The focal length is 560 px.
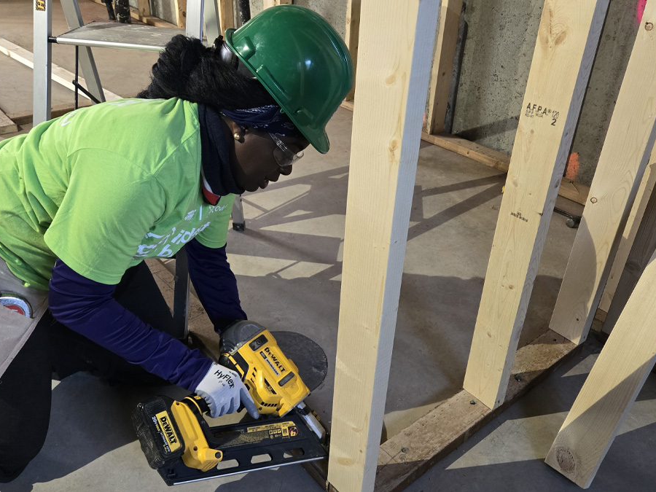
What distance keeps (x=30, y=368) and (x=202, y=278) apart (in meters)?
0.53

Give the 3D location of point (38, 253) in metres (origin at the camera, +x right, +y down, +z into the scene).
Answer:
(-0.72, 0.02, 1.38)

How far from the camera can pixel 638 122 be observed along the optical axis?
1661mm

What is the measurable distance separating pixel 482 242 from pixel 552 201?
130 centimetres

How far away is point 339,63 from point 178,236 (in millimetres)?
583

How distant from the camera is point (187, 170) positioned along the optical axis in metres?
1.18

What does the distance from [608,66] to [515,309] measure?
76.3 inches

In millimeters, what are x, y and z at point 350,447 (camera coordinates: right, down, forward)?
(55, 487, 1345)

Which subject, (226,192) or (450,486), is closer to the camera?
(226,192)

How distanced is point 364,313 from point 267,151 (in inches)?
16.0

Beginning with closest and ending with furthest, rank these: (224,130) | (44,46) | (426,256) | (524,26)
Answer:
(224,130) → (44,46) → (426,256) → (524,26)

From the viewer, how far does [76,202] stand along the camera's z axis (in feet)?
3.76

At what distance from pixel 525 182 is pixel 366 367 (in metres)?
0.68

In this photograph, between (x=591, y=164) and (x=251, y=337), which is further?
(x=591, y=164)

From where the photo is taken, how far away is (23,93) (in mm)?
4226

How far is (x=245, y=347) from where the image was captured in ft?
4.81

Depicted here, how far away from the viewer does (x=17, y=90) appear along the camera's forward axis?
14.0 ft

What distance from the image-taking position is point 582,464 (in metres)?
1.58

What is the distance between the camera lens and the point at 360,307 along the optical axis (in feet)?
3.58

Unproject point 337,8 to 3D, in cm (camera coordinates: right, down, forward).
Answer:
(8, -185, 433)

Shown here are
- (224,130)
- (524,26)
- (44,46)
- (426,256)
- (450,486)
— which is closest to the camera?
(224,130)

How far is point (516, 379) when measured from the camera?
191 centimetres
